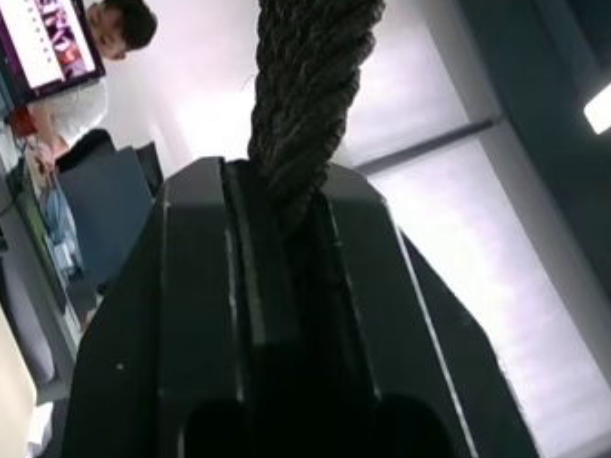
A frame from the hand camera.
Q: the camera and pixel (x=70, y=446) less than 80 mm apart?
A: Yes.
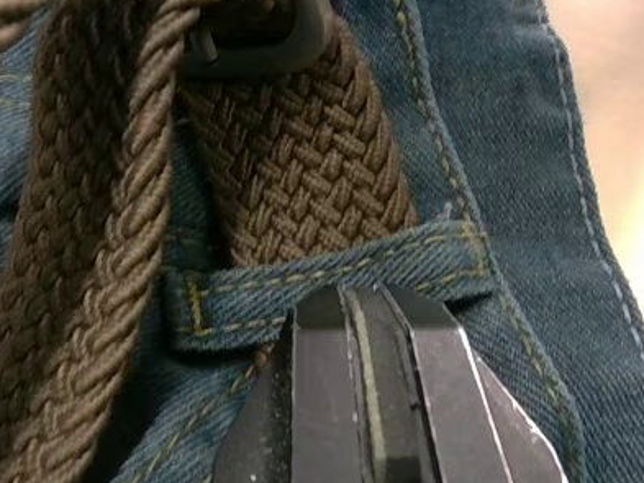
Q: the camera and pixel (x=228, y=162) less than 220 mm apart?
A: Yes.
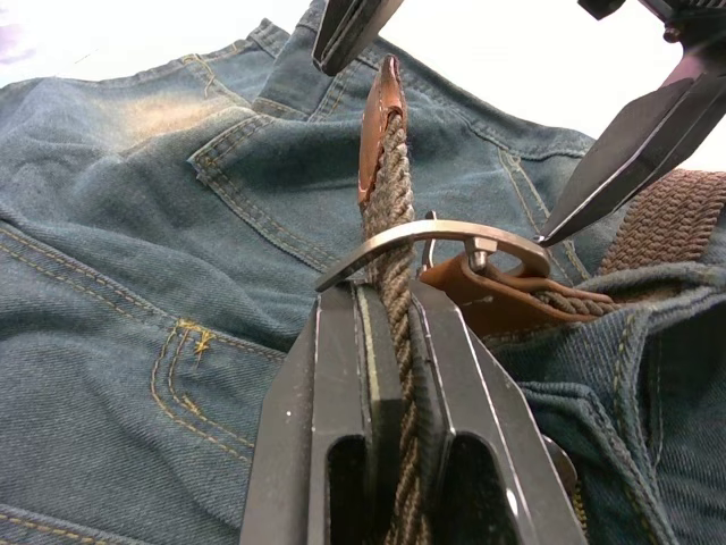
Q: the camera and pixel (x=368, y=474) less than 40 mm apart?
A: No.
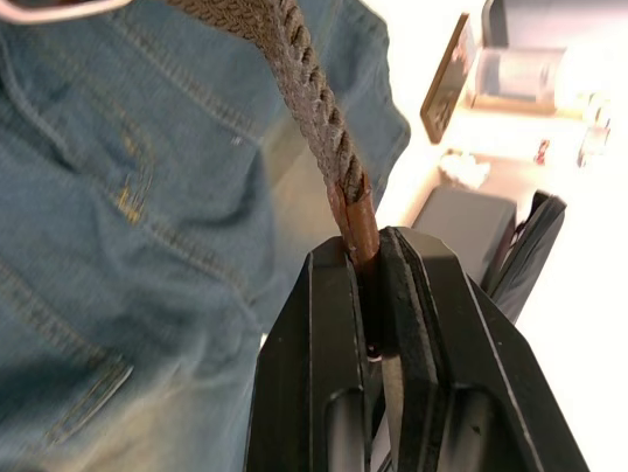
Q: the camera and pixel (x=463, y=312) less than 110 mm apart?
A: Yes.
